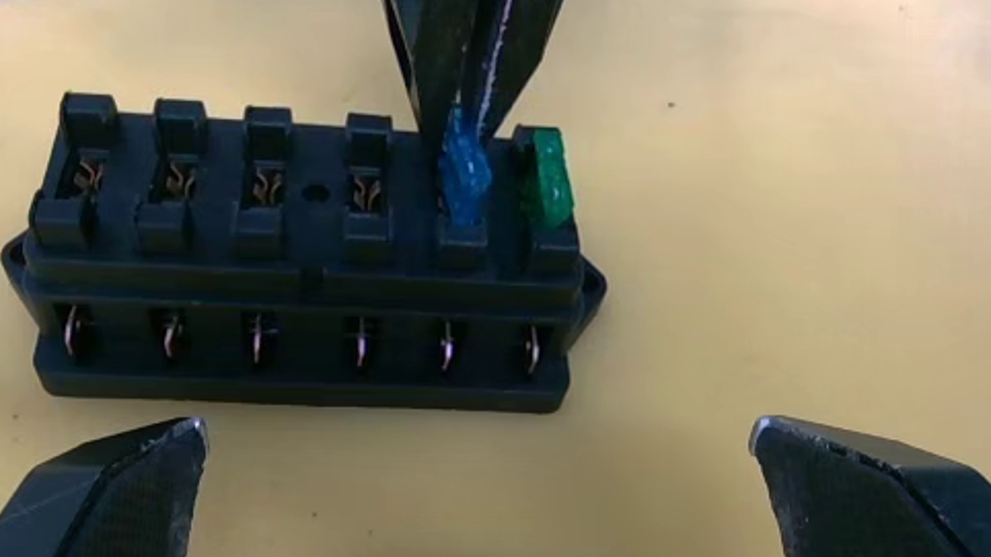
> I'd like the distance from the camera to the blue fuse located at (x=463, y=173). No need to be exact.
12 cm
> How far is the fuse box located at (x=305, y=280) from where the picture was taken? No need to be exact.
13 cm
